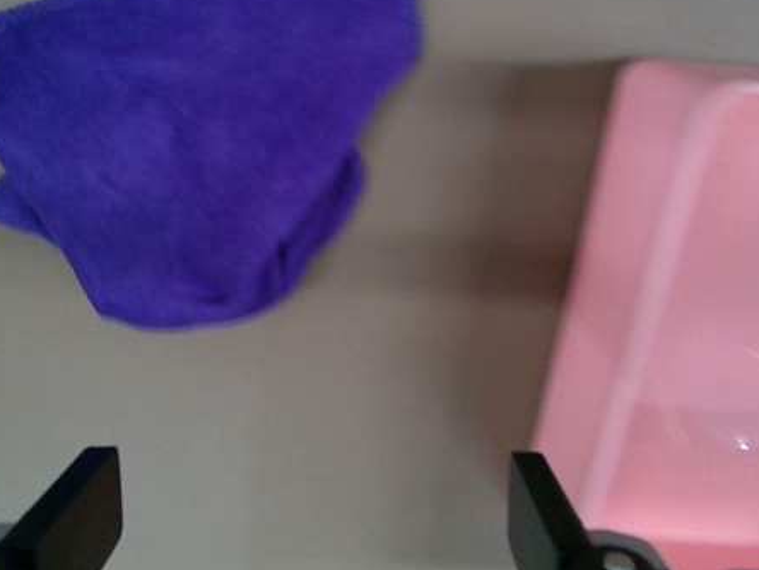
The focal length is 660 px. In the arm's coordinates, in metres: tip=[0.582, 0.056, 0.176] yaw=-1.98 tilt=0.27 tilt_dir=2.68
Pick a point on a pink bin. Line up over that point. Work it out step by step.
Pink bin: pixel (723, 421)
Where the gripper would land: (343, 207)
Offset right in the picture: about 0.223 m
Offset up in the picture: about -0.141 m
Picture right, in the arm's axes = (cos(yaw), sin(yaw)) = (cos(-1.98), sin(-1.98)) = (-0.398, -0.917)
Picture up, in the arm's axes = (-sin(yaw), cos(yaw)) = (0.917, -0.398)
Move = offset right * picture right + offset up * picture up = 0.223 * (-0.398, -0.917) + (-0.141) * (0.917, -0.398) = (-0.218, -0.148) m
Goal = tip + move = (0.582, 0.056) + (-0.218, -0.148) = (0.364, -0.092) m
Distance to move = sqrt((-0.218)^2 + (-0.148)^2) = 0.263 m
Lined up to begin with (within 0.02 m)? 0.263 >= 0.02, so no
